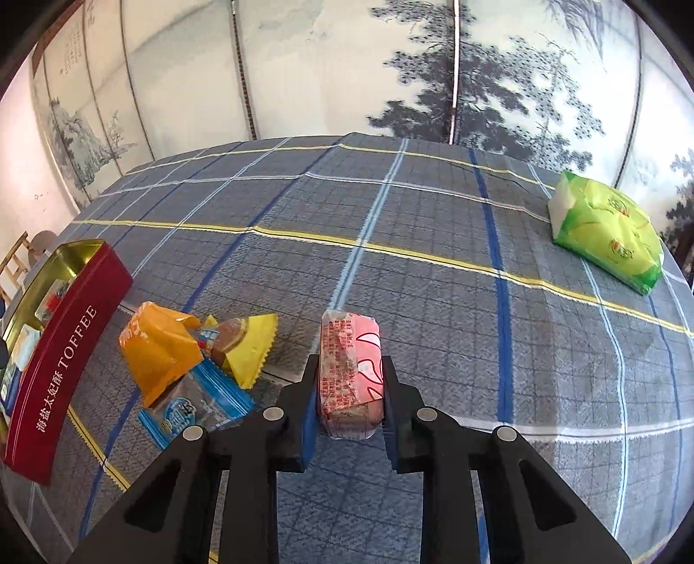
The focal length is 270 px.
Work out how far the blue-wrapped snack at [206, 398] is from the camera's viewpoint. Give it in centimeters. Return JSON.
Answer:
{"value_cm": 10.6}
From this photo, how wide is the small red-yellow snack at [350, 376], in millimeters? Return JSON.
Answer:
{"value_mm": 24}
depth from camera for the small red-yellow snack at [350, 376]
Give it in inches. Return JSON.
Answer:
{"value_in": 3.8}
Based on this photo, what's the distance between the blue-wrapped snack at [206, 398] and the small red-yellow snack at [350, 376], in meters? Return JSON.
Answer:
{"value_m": 0.071}
